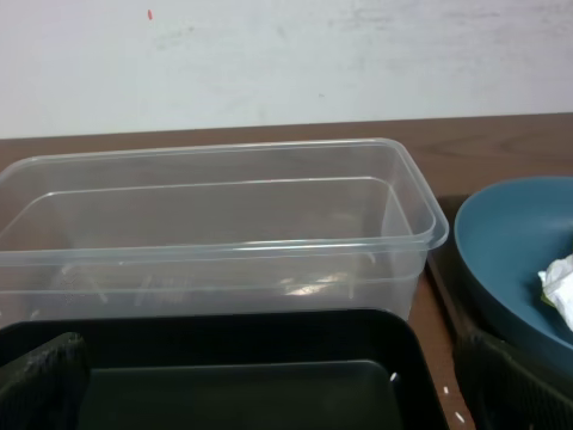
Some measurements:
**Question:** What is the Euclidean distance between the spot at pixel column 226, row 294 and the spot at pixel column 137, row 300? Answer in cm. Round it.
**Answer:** 6 centimeters

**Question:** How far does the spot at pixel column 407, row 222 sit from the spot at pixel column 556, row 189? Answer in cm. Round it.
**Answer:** 17 centimeters

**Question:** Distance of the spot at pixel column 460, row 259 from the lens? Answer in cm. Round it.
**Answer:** 28 centimeters

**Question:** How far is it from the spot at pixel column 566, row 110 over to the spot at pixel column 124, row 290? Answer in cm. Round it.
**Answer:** 65 centimeters

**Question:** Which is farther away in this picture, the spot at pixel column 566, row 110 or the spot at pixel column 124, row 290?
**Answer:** the spot at pixel column 566, row 110

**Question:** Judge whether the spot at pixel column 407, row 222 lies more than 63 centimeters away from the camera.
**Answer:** no

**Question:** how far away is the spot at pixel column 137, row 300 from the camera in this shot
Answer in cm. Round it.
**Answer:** 25 centimeters

